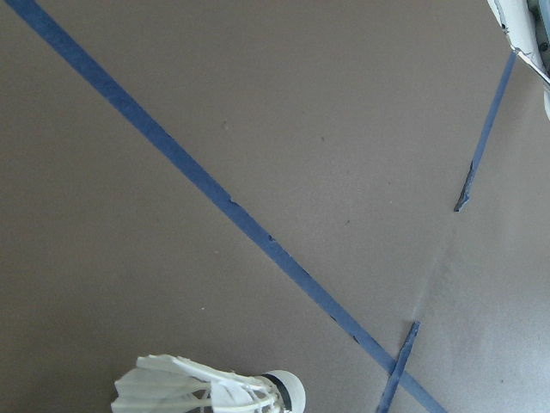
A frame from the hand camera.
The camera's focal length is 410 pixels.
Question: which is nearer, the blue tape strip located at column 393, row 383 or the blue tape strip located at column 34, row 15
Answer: the blue tape strip located at column 34, row 15

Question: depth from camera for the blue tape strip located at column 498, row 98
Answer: roughly 17.3 in

